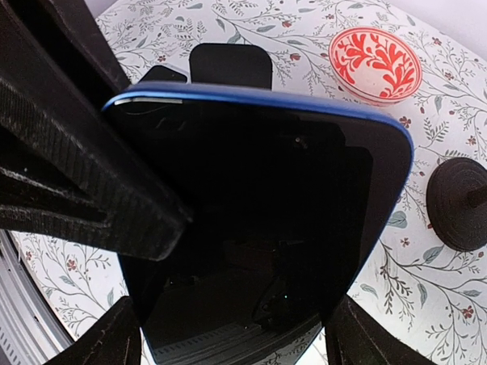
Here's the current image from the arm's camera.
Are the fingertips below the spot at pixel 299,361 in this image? no
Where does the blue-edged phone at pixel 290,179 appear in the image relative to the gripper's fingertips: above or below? above
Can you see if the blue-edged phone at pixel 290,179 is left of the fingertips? no
